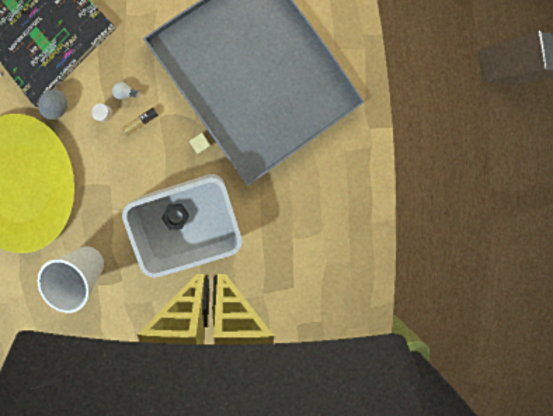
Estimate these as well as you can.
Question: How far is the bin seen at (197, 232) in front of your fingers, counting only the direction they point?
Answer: 11.3 in

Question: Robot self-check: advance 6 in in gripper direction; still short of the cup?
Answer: Yep

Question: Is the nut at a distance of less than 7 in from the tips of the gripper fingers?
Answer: Nope

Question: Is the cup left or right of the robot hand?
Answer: Left

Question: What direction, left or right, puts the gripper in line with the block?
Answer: Left

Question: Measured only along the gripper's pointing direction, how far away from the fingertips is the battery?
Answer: 13.3 in

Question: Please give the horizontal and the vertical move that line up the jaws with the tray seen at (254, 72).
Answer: 1.6 in right, 0.1 in up

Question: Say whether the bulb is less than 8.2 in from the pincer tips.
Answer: Nope

